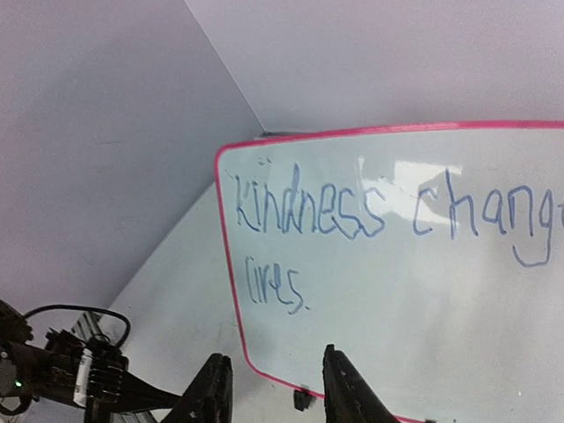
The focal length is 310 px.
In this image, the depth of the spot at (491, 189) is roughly 18.6 cm.
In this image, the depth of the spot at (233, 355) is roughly 45.1 cm.
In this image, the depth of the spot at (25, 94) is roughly 47.5 cm.
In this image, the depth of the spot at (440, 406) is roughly 24.0 cm.
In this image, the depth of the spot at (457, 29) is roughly 38.0 cm.
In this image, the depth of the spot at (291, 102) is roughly 79.9 cm.
